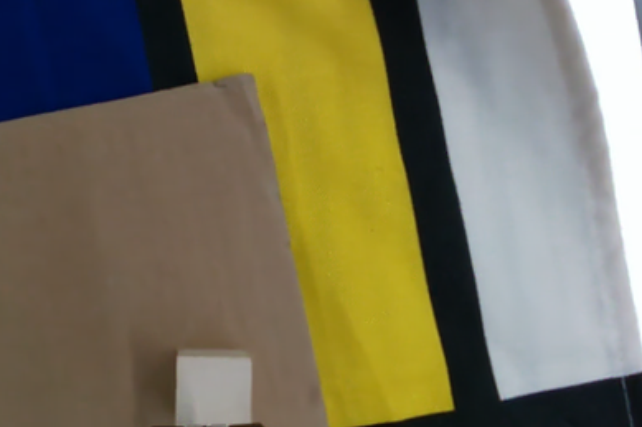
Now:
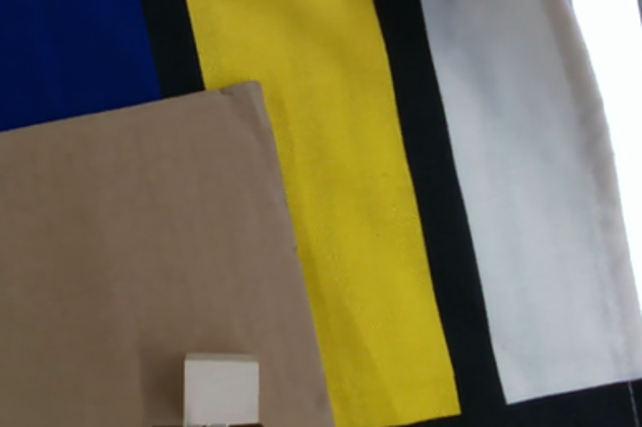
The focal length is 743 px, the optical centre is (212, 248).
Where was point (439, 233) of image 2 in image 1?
[434, 227]
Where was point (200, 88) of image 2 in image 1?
[193, 80]
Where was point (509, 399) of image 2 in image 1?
[502, 395]
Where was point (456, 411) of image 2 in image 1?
[449, 407]
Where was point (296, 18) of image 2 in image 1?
[290, 11]
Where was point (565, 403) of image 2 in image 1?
[559, 398]
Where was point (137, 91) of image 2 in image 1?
[129, 83]
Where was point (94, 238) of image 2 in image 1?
[86, 232]
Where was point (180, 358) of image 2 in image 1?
[172, 354]
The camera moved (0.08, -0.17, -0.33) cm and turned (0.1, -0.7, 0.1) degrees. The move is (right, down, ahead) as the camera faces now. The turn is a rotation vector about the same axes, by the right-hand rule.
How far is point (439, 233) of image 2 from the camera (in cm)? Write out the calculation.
Match in image 1: (434, 227)
Lens distortion: small
With the camera's turn undone = (434, 227) rotated by (-0.1, 0.7, -0.1) degrees = (444, 228)
Shift in x = 444 - 439 = 5 px, too small to triangulate
Estimated depth ≈ 33.5 cm
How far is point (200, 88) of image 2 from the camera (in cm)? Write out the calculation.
Match in image 1: (193, 80)
Lens distortion: small
With the camera's turn undone = (193, 80) rotated by (-0.1, 0.7, -0.1) degrees = (202, 81)
Shift in y = 81 - 88 = -7 px, too small to triangulate
Estimated depth ≈ 33.7 cm
